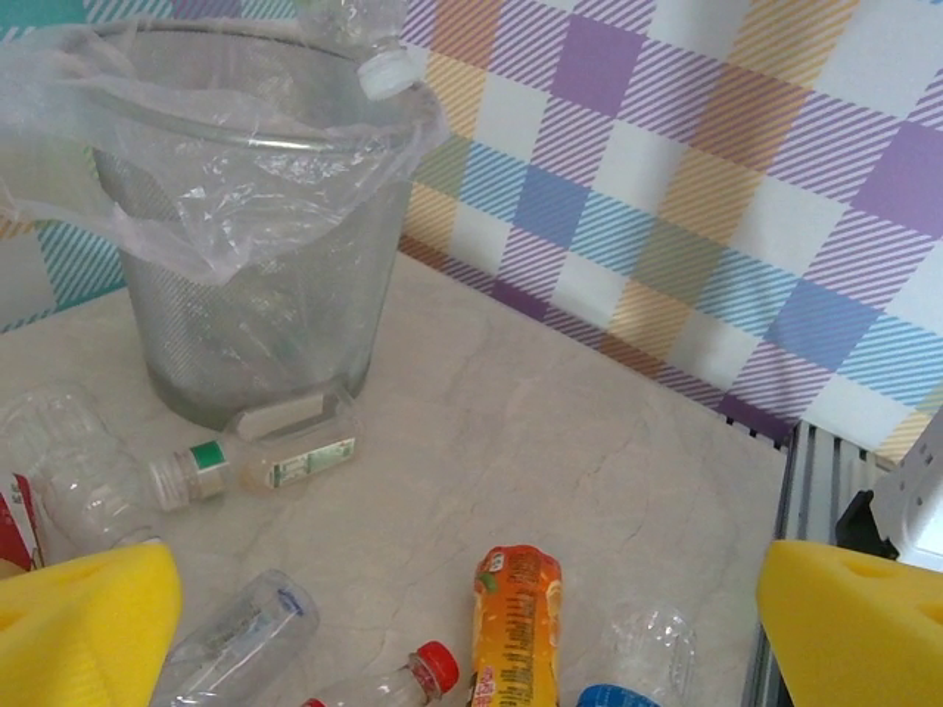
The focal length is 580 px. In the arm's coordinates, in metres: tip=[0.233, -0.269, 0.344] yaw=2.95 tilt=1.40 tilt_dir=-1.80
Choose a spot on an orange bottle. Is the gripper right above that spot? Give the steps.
Orange bottle: pixel (516, 611)
Going straight down, the gripper lands: below the image
Offset right in the image ≈ 0.088 m
Offset up in the image ≈ 0.151 m
Image right, in the arm's axes = (cos(yaw), sin(yaw)) = (cos(2.95), sin(2.95)) = (-0.982, 0.190)
Image up, in the arm's axes = (-sin(yaw), cos(yaw)) = (-0.190, -0.982)
Move = offset right · image right + offset up · image up = 0.088 · (-0.982, 0.190) + 0.151 · (-0.190, -0.982) = (-0.115, -0.132) m
Target = tip + move = (0.233, -0.269) + (-0.115, -0.132) = (0.118, -0.401) m
Length of the move = √((-0.115)² + (-0.132)²) = 0.175 m
Lined up (within 0.02 m)? 0.175 ≥ 0.02, so no
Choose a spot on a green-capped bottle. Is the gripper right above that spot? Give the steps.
Green-capped bottle: pixel (265, 458)
Going straight down, the gripper lands: below the image
Offset right in the image ≈ -0.102 m
Offset up in the image ≈ 0.265 m
Image right, in the arm's axes = (cos(yaw), sin(yaw)) = (cos(2.95), sin(2.95)) = (-0.982, 0.190)
Image up, in the arm's axes = (-sin(yaw), cos(yaw)) = (-0.190, -0.982)
Move = offset right · image right + offset up · image up = -0.102 · (-0.982, 0.190) + 0.265 · (-0.190, -0.982) = (0.050, -0.280) m
Target = tip + move = (0.233, -0.269) + (0.050, -0.280) = (0.283, -0.549) m
Length of the move = √(0.050² + (-0.280)²) = 0.284 m
Lined up (within 0.02 m)? 0.284 ≥ 0.02, so no
